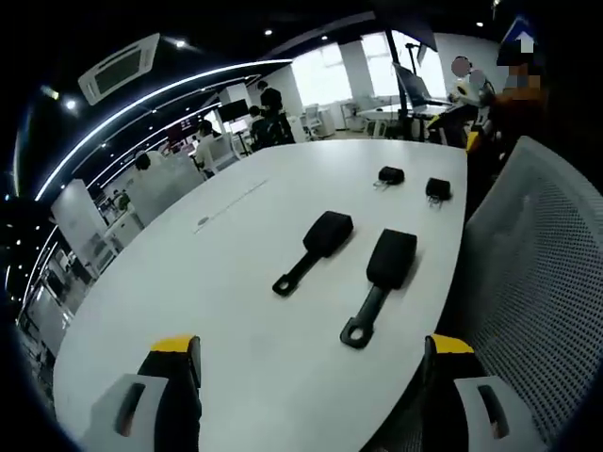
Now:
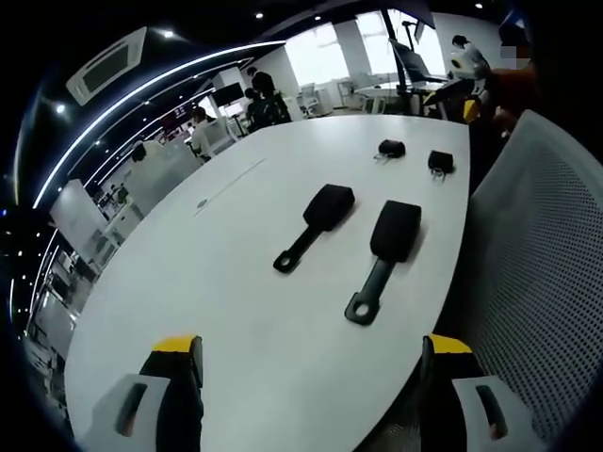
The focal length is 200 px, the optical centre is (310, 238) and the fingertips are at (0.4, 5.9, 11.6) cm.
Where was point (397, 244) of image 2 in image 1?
[392, 272]
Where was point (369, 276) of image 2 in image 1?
[365, 302]
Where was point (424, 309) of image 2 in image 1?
[416, 333]
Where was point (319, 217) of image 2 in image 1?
[318, 244]
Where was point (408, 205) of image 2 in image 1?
[404, 234]
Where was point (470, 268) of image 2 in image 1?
[463, 299]
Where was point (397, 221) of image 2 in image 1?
[393, 250]
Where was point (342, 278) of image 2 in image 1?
[338, 303]
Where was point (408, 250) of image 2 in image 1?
[403, 278]
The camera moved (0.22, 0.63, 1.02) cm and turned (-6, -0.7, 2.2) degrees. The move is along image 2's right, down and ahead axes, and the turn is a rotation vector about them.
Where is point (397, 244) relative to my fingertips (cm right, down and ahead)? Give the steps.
Same point in image 1: (392, 272)
Lens distortion: small
Without the rotation = (392, 272) rotated by (6, 0.7, -2.2) degrees = (395, 248)
Parallax in y = 248 − 244 = 4 px, too small to triangulate
Depth by eye ≈ 20.2 cm
Right of the camera ≈ 9.5 cm
Down from the camera ≈ 0.7 cm
From the fingertips = (right, down, depth) − fingertips = (9.5, 0.7, 20.2) − (0.4, 5.9, 11.6) = (9.1, -5.2, 8.6) cm
Between the fingers? no
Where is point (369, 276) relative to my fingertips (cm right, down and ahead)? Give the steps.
Same point in image 1: (365, 302)
Lens distortion: small
Without the rotation = (365, 302) rotated by (6, 0.7, -2.2) degrees = (368, 278)
Parallax in y = 278 − 276 = 2 px, too small to triangulate
Depth by eye ≈ 21.0 cm
Right of the camera ≈ 6.5 cm
Down from the camera ≈ 4.2 cm
From the fingertips = (right, down, depth) − fingertips = (6.5, 4.2, 21.0) − (0.4, 5.9, 11.6) = (6.1, -1.7, 9.4) cm
Between the fingers? no
